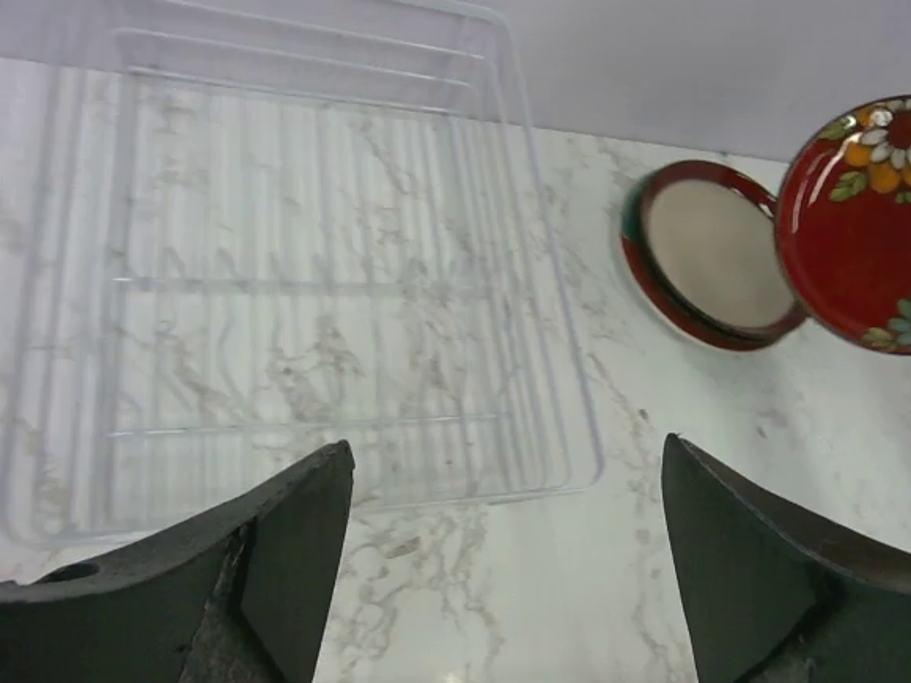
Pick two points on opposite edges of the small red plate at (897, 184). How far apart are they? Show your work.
Physical size ≈ 16.0 cm
Edges: (890, 99), (890, 351)
Size in pixels = 351 - 99 = 252 px
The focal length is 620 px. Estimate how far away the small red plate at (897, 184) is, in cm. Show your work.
Distance from the camera = focal length * physical size / size in pixels = 620 * 16.0 / 252 = 39.4 cm
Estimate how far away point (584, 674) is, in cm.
44.0
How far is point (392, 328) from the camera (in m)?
0.492
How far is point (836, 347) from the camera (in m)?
0.671
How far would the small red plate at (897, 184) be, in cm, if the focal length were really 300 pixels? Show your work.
Distance from the camera = focal length * physical size / size in pixels = 300 * 16.0 / 252 = 19.0 cm
